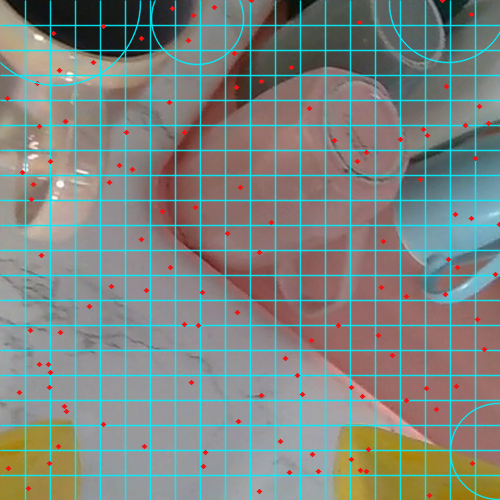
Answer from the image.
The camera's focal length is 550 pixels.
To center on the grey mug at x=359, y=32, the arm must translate right.
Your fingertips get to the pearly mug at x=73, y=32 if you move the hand 2.9 in left, 1.8 in up and 9.4 in forward.
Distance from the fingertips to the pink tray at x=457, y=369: 14.0 in.
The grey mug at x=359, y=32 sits 10.4 in from the camera.
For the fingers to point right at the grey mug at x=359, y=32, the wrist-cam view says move up.
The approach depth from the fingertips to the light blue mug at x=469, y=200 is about 10.2 in.
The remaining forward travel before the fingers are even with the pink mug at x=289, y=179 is 6.1 in.
